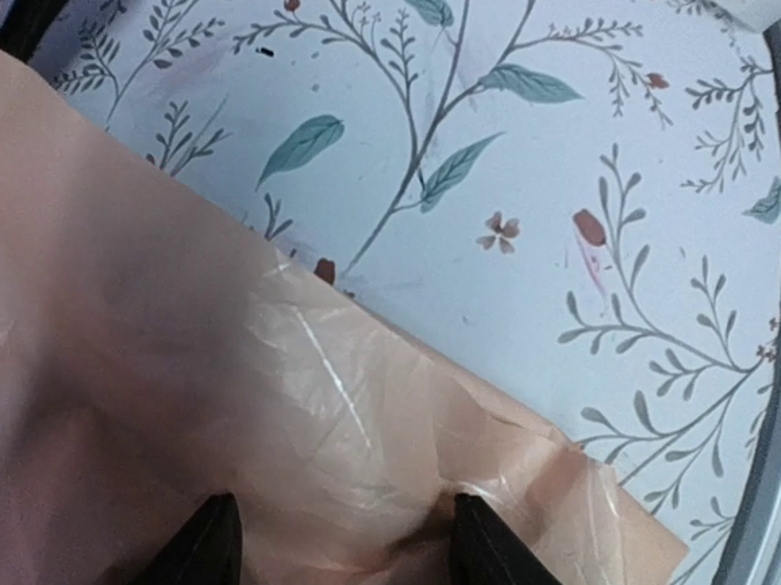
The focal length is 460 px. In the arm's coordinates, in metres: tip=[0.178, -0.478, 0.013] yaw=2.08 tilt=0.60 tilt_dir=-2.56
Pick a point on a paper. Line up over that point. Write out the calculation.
Paper: pixel (130, 360)
Where the gripper would land: (346, 518)
Error right in the image ~ -0.045 m
Error up in the image ~ 0.036 m
Image right, in the arm's axes = (cos(yaw), sin(yaw)) = (cos(2.08), sin(2.08)) = (-0.487, 0.873)
Image up, in the arm's axes = (-sin(yaw), cos(yaw)) = (-0.873, -0.487)
Move = error right * image right + error up * image up = -0.045 * (-0.487, 0.873) + 0.036 * (-0.873, -0.487) = (-0.010, -0.057) m
Goal = tip + move = (0.178, -0.478) + (-0.010, -0.057) = (0.168, -0.535) m
Length of the move = sqrt((-0.010)**2 + (-0.057)**2) = 0.058 m
Lined up already (within 0.02 m)? 0.058 >= 0.02, so no
